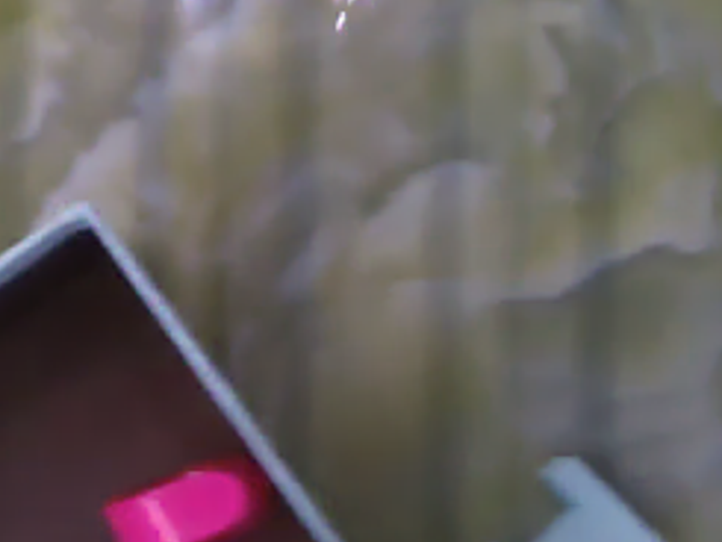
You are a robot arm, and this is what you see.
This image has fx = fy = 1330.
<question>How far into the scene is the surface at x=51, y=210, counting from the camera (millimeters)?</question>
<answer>357</answer>
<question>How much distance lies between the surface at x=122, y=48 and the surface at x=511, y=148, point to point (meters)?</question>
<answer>0.110</answer>
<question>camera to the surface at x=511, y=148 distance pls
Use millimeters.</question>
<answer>375</answer>
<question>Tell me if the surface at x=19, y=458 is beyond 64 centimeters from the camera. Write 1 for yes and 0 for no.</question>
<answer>0</answer>
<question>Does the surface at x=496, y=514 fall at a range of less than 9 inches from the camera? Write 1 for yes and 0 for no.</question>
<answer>0</answer>
